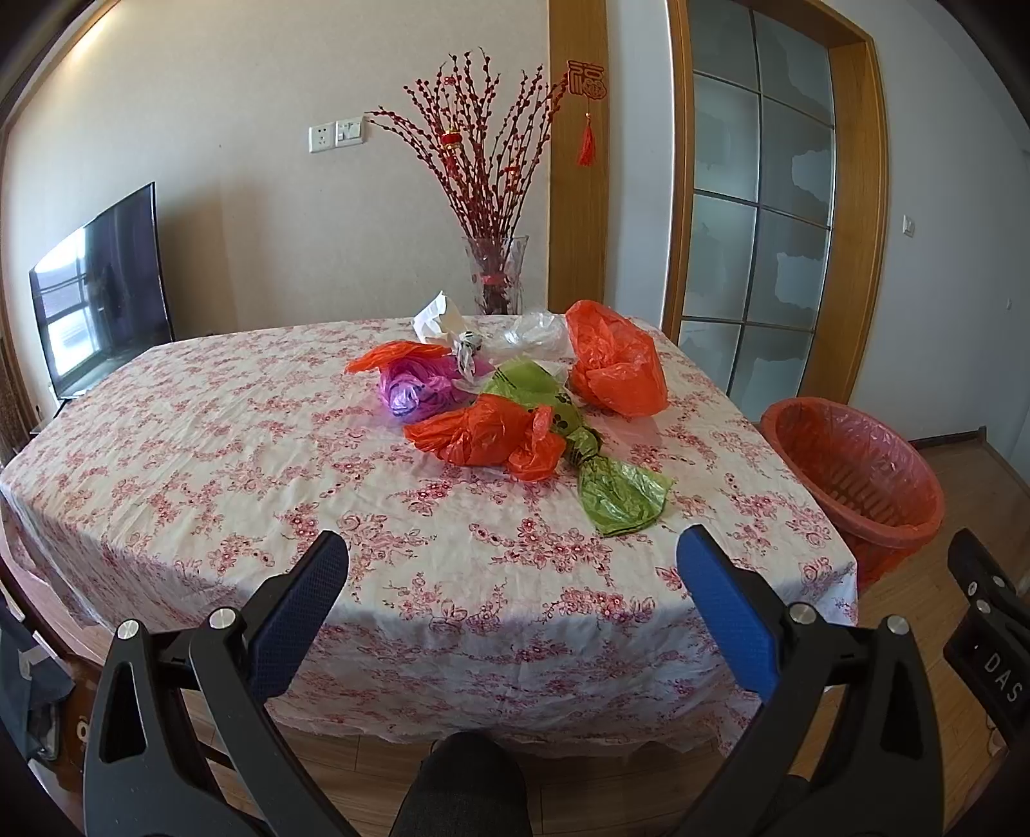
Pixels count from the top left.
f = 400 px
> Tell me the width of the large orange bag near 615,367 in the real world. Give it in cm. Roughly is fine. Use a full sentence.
A gripper closing on the large orange bag near 615,367 needs an opening of about 8 cm.
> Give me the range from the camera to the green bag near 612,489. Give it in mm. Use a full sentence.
In camera coordinates, the green bag near 612,489 has a depth of 287 mm.
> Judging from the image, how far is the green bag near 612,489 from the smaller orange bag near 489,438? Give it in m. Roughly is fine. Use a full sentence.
The direct distance between the green bag near 612,489 and the smaller orange bag near 489,438 works out to 0.10 m.
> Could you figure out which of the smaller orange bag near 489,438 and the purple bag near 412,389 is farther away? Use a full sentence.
When the smaller orange bag near 489,438 and the purple bag near 412,389 are compared by camera distance, the farther is the purple bag.
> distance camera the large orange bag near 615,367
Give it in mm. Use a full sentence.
The large orange bag near 615,367 lies at roughly 351 mm from the camera.
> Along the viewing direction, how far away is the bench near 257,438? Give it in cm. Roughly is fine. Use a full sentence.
The distance between the lens and the bench near 257,438 is 35 cm.
